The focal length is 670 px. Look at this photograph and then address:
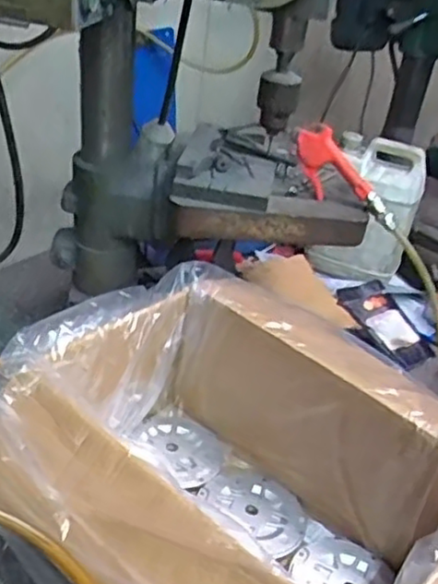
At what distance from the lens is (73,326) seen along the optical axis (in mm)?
756

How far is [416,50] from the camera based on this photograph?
5.185 ft

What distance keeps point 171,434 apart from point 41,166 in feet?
2.909

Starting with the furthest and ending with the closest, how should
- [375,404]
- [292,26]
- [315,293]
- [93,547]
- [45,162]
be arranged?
[45,162] > [315,293] > [292,26] > [375,404] > [93,547]

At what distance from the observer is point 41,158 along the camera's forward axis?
5.086 ft

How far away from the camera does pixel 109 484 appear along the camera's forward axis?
0.594 meters

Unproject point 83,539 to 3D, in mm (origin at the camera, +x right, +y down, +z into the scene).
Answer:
(-121, 220, 579)

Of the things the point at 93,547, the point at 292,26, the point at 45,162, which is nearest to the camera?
the point at 93,547

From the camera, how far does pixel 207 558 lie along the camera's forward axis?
53.9cm

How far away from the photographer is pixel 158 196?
0.885 meters

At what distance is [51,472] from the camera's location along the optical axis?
613mm

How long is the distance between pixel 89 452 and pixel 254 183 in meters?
0.439

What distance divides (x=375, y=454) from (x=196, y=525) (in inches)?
10.84

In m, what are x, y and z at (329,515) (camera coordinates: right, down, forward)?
(0.138, 0.279, 0.821)

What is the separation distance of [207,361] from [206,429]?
0.104 metres

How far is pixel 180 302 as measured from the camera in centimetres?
84.4

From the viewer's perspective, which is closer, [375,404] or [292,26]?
[375,404]

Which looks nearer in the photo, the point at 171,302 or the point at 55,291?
the point at 171,302

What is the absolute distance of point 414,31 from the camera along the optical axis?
147.4 centimetres

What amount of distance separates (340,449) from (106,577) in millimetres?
323

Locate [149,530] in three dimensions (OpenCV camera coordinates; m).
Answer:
(-0.060, 0.206, 0.564)

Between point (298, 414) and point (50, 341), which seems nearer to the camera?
point (50, 341)

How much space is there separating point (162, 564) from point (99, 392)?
29.6 cm
